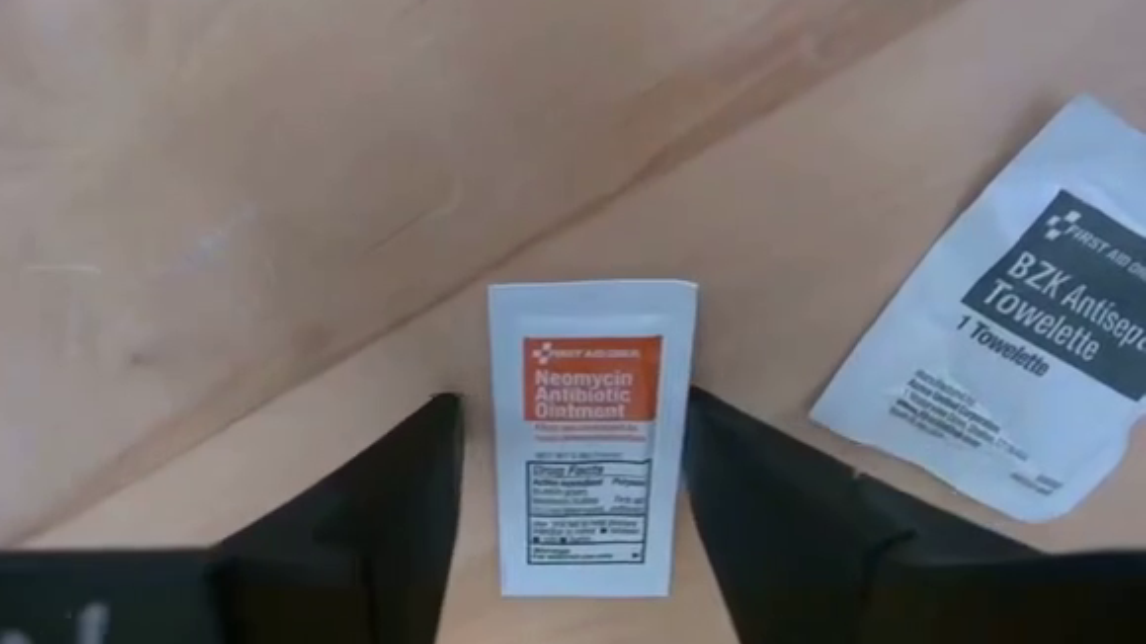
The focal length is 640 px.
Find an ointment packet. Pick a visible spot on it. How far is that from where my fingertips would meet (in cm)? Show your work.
Where the fingertips would meet: at (578, 428), depth ~ 11.0 cm
Ointment packet: at (587, 435), depth ~ 10.4 cm
Ahead = object depth - fingertip depth = 10.4 - 11.0 = -0.6 cm
Right of the fingertips ~ 0.1 cm
Down from the fingertips ~ 0.0 cm
Straight-line distance = sqrt(ahead**2 + right**2 + down**2) = sqrt((-0.6)**2 + 0.1**2 + 0.0**2) = 0.6 cm
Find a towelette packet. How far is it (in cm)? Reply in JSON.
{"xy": [1008, 340], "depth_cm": 9.5}
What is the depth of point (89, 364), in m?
0.102
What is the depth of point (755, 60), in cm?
8.1
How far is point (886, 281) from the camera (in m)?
0.093
